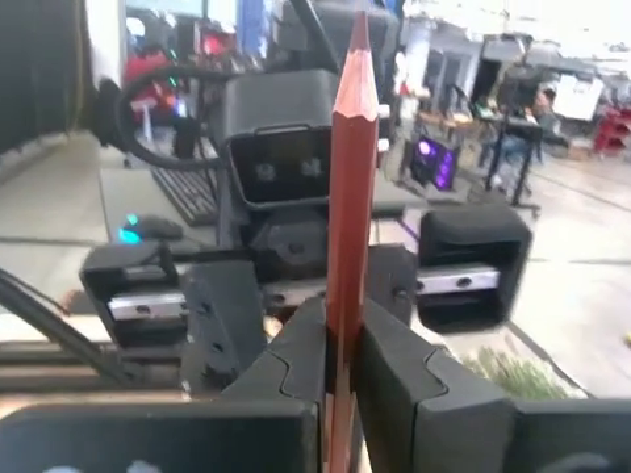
Question: The slim red pencil at (347,197) is how far from the camera (meters)? Just the number.
Answer: 0.08

Question: Check whether the distance from the camera to the spot at pixel (426,79) is below 10 m.
Answer: yes

Question: Find the depth of the spot at pixel (92,181). Report lengths in meters. Just the number.
Answer: 3.86

Question: Need the closer of the spot at pixel (577,132) and the spot at pixel (57,216) to the camera.
Answer: spot at pixel (57,216)

Question: Give me the depth of the spot at pixel (602,125). Report lengths in meters. Just the number.
Answer: 5.23

Question: What's the camera depth reading for the spot at pixel (615,46) (meters)? Just the number.
Answer: 4.82

Question: The spot at pixel (334,331) is how far from the camera (meters)? Just the number.
Answer: 0.09

